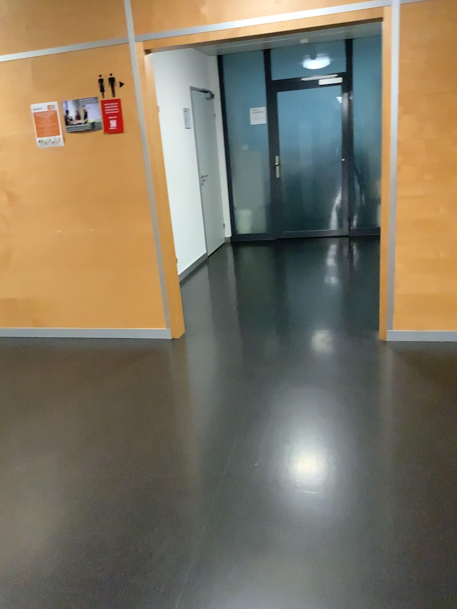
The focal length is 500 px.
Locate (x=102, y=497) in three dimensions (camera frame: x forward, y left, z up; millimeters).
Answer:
(2139, 532, -847)

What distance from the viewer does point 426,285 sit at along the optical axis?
333 cm

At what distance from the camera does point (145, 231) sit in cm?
363

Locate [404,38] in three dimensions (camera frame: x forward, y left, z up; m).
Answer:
(2.92, -1.03, 1.51)

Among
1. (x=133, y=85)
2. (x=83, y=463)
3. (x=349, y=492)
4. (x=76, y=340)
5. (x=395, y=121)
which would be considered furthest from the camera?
(x=76, y=340)

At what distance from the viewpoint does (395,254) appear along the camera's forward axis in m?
3.28

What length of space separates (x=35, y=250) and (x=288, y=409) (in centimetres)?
238

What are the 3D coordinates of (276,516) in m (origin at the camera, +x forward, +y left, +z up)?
(1.94, -0.19, -0.84)

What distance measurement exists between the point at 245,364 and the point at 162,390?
1.93ft

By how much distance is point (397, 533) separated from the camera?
181cm

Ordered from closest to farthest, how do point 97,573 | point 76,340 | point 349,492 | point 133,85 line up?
1. point 97,573
2. point 349,492
3. point 133,85
4. point 76,340

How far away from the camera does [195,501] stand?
6.76 feet

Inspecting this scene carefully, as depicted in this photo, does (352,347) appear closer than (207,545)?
No

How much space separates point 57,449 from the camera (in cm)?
252

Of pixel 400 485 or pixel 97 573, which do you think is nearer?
pixel 97 573

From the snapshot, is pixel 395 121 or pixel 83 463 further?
pixel 395 121

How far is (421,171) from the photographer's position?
3117mm

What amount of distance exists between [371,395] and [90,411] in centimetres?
158

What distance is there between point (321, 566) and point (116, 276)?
104 inches

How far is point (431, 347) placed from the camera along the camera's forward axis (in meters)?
3.32

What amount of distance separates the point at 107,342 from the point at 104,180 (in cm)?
122

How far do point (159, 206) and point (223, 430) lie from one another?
1.77m

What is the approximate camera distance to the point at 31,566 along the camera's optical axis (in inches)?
71.3
